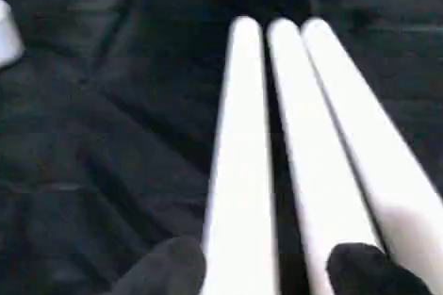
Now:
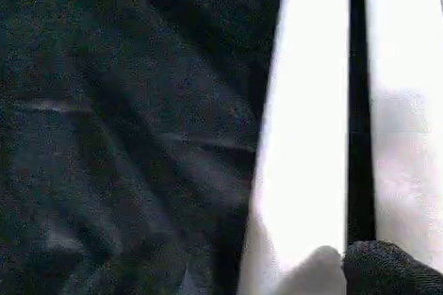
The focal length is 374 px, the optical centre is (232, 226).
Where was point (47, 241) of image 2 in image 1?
[56, 277]
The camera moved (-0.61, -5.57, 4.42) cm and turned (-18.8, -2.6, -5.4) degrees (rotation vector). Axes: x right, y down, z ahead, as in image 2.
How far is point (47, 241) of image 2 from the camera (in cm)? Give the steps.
Match in image 1: (56, 277)
Lens distortion: small
With the camera's turn undone = (56, 277) rotated by (18.8, 2.6, 5.4) degrees = (76, 137)
Shift in y = 137 - 241 = -104 px
Pixels from centre = 137 - 226 = -89 px
Depth = (focal length * move down - pixels from centre * move ahead) / shift = (374 * (-5.57) - (-89) * 4.42) / (-104) = (-2083.18 - (-393.38)) / (-104) = -1689.8 / (-104) = 16.2 cm
